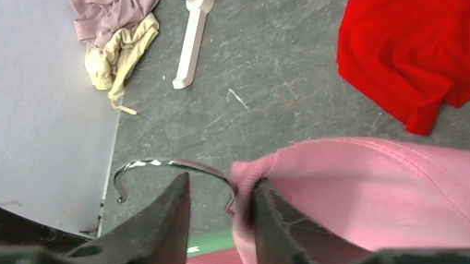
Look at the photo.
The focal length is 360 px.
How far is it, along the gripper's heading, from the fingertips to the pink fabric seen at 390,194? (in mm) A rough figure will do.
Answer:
8 millimeters
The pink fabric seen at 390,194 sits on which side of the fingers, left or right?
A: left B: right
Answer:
B: right
